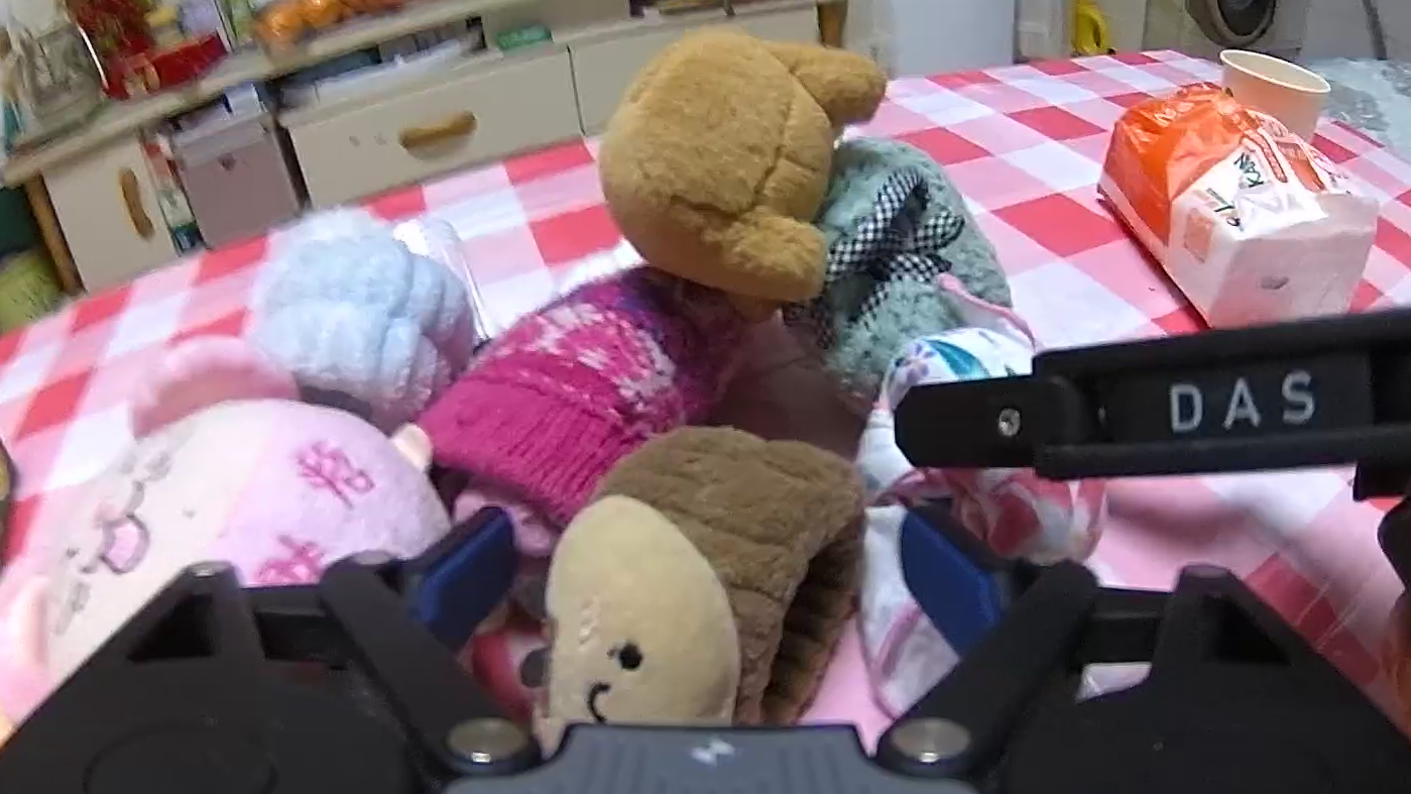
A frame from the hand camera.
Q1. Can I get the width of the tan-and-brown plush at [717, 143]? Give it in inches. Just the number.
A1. 2.2

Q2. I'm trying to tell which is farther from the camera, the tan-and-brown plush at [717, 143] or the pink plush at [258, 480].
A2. tan-and-brown plush

